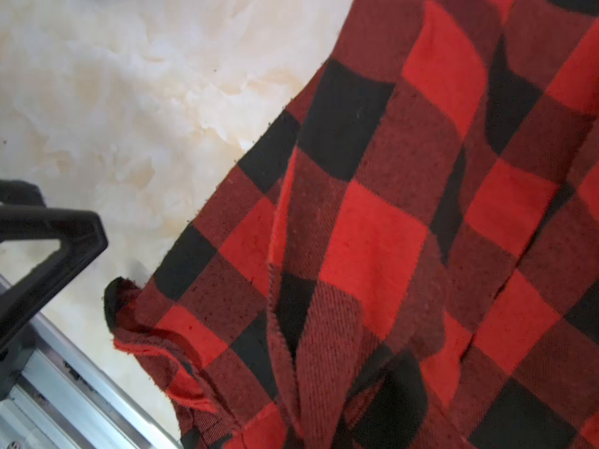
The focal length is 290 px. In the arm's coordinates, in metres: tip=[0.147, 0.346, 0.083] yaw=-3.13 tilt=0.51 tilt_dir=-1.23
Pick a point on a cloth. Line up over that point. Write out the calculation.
Cloth: at (549, 305)
Going straight down, the gripper lands at: (334, 355)
Error right in the image ≈ 0.103 m
Error up in the image ≈ 0.031 m
Image right, in the arm's axes = (cos(yaw), sin(yaw)) = (cos(-3.13), sin(-3.13)) = (-1.000, -0.012)
Image up, in the arm's axes = (-sin(yaw), cos(yaw)) = (0.012, -1.000)
Move = error right × image right + error up × image up = 0.103 × (-1.000, -0.012) + 0.031 × (0.012, -1.000) = (-0.103, -0.032) m
Target = tip + move = (0.147, 0.346) + (-0.103, -0.032) = (0.044, 0.314) m
Length of the move = √((-0.103)² + (-0.032)²) = 0.108 m
Already lined up (within 0.02 m)? 0.108 ≥ 0.02, so no
